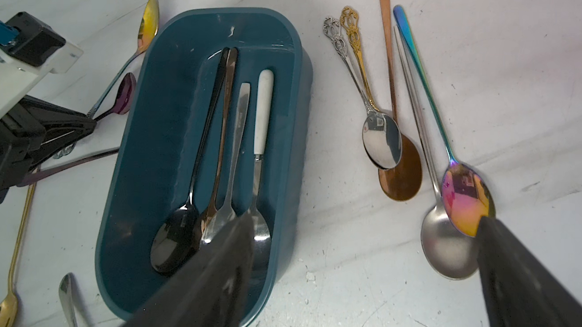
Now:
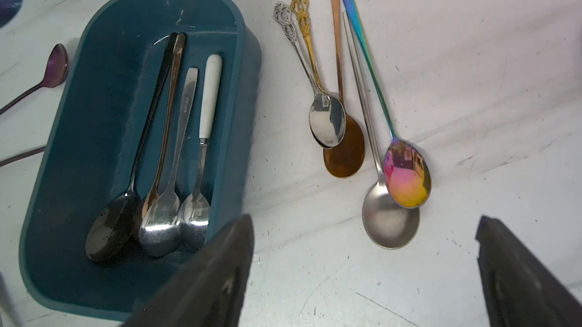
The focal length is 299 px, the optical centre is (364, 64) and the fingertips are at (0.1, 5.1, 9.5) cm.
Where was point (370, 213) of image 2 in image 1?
[430, 239]
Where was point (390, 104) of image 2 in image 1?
[447, 123]
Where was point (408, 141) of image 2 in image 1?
[466, 164]
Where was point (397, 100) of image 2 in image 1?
[454, 119]
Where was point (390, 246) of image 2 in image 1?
[453, 276]
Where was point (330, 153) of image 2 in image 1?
[387, 175]
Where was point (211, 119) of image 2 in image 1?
[264, 135]
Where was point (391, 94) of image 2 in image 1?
[447, 113]
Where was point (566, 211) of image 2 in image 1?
out of view
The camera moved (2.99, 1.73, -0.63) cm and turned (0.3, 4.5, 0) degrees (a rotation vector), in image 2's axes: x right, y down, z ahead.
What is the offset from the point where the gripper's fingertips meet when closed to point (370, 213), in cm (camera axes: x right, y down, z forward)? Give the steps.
In image 1: (430, 239)
Lens distortion: small
Corrected for the turn = (430, 239) rotated by (-0.3, -4.5, 0) degrees = (406, 239)
Disparity in x = 406 − 370 = 36 px
Pixels from centre = 406 − 364 = 42 px
Depth = (focal length × move right − pixels from centre × move ahead) ÷ disparity = (299 × 2.99 − 42 × (-0.63)) ÷ 36 = (894.01 − (-26.46)) ÷ 36 = 920.47 ÷ 36 = 25.6 cm
Right of the camera ≈ 0.5 cm
Down from the camera ≈ 11.8 cm
From the fingertips = (right, down, depth) − fingertips = (0.5, 11.8, 25.6) − (0.1, 5.1, 9.5) = (0.4, 6.7, 16.1) cm
Between the fingers? no
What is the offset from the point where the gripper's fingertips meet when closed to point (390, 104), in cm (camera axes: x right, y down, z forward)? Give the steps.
In image 1: (447, 123)
Lens distortion: small
Corrected for the turn = (447, 123) rotated by (-0.3, -4.5, 0) degrees = (422, 124)
Disparity in x = 422 − 390 = 32 px
Pixels from centre = 422 − 364 = 58 px
Depth = (focal length × move right − pixels from centre × move ahead) ÷ disparity = (299 × 2.99 − 58 × (-0.63)) ÷ 32 = (894.01 − (-36.54)) ÷ 32 = 930.55 ÷ 32 = 29.1 cm
Right of the camera ≈ 2.6 cm
Down from the camera ≈ 3.6 cm
From the fingertips = (right, down, depth) − fingertips = (2.6, 3.6, 29.1) − (0.1, 5.1, 9.5) = (2.5, -1.5, 19.6) cm
Between the fingers? no
